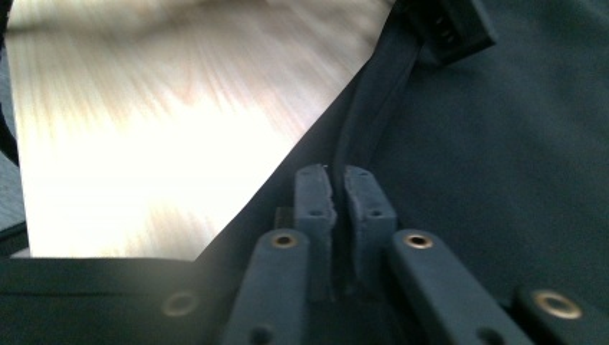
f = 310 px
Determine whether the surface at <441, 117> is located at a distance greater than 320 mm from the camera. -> No.
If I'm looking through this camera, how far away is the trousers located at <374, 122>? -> About 132 mm.
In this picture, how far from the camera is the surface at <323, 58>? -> About 164 mm.
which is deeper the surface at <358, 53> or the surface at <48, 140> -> The surface at <358, 53>.
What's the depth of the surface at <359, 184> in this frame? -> About 90 mm.
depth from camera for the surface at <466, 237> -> About 100 mm.
